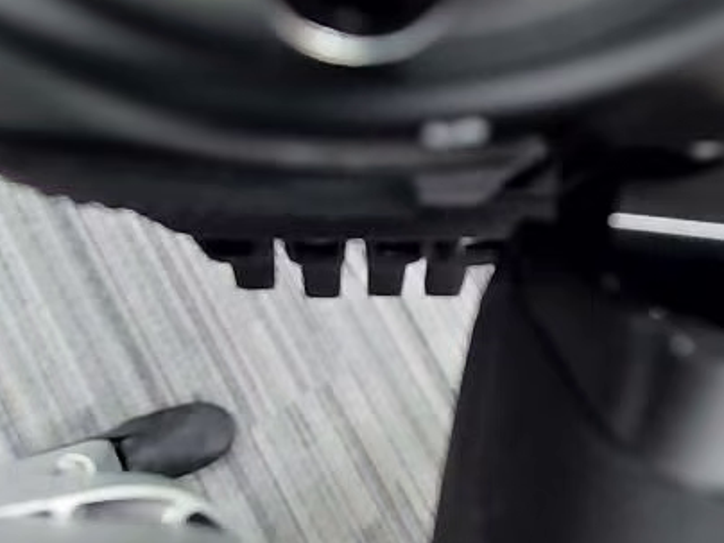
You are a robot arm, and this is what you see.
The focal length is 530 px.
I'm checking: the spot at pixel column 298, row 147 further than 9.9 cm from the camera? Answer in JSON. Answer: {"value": false}
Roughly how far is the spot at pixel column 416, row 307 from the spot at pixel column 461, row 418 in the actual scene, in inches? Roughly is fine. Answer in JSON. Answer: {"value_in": 22}
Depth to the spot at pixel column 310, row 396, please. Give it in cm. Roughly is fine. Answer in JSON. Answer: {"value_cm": 57}
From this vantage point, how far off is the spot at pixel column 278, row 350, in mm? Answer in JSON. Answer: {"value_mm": 570}
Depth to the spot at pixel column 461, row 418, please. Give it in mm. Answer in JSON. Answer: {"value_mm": 71}
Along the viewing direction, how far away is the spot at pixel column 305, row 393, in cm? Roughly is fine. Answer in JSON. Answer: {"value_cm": 57}
